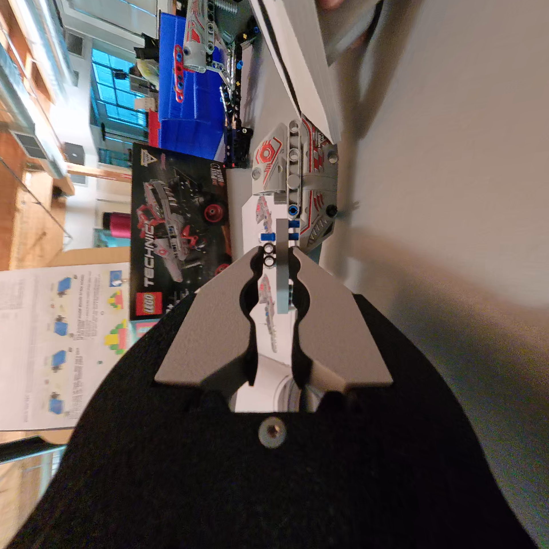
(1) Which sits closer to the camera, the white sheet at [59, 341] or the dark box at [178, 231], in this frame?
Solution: the dark box
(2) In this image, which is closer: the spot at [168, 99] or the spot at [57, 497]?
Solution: the spot at [57, 497]
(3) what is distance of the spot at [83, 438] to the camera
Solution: about 2.1 in
